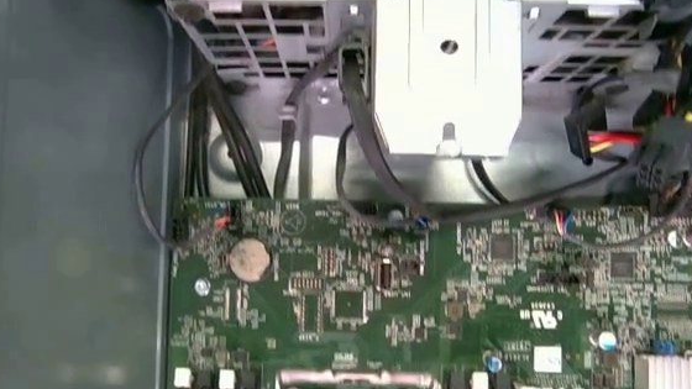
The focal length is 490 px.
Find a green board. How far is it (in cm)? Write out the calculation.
Location: (414, 310)
Opposite edges: (169, 347), (635, 358)
Size in the image = √((635 - 169)² + (358 - 347)²) = 466 px
Physical size ≈ 22.6 cm
Distance = focal length · physical size / size in the image = 490 · 22.6 / 466 = 23.8 cm
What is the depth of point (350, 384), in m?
0.236
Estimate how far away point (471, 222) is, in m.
0.239
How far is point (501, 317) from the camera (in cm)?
23.6
